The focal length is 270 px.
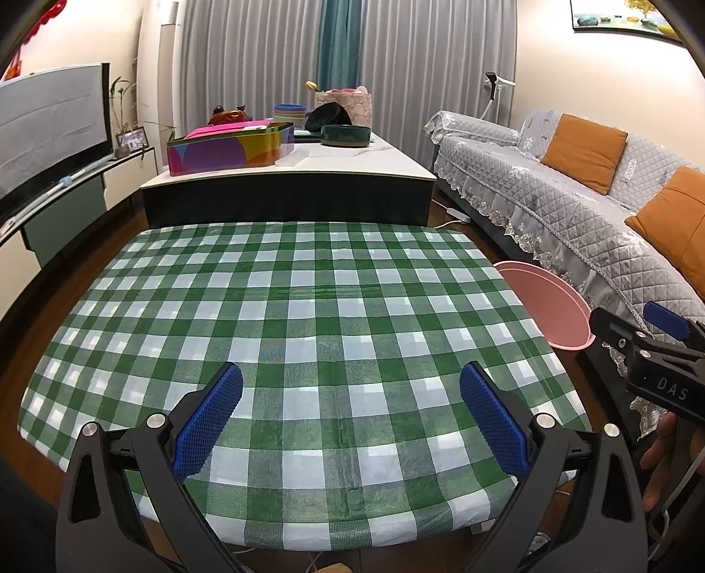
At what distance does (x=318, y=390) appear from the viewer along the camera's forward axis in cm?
22.5

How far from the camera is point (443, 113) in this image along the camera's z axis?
150.2 centimetres

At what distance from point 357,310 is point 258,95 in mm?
2221

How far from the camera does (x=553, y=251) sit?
69.3cm

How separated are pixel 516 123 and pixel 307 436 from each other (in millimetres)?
2662

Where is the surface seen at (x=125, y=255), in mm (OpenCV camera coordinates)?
(-424, -59, 379)

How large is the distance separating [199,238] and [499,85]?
94.93 inches

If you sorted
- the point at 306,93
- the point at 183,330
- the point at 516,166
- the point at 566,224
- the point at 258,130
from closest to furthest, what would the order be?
the point at 183,330
the point at 258,130
the point at 566,224
the point at 516,166
the point at 306,93

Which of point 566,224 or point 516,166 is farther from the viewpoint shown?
point 516,166

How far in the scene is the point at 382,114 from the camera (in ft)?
6.281

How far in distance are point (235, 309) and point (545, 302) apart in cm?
59.1

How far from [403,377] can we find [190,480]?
20.9cm

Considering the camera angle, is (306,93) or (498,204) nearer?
(498,204)

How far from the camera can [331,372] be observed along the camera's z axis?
0.242m

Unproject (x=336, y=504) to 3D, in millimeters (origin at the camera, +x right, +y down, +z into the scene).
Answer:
(-11, 152, 146)

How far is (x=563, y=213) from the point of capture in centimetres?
63.9

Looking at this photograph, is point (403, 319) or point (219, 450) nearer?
point (219, 450)

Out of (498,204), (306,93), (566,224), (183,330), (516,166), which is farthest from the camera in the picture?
(306,93)

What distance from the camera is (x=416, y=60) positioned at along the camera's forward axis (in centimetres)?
161.1

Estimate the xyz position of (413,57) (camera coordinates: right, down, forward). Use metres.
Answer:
(0.499, -1.859, 1.591)

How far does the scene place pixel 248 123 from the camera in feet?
1.634

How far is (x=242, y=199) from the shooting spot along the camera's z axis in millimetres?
450

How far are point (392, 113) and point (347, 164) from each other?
1879 mm
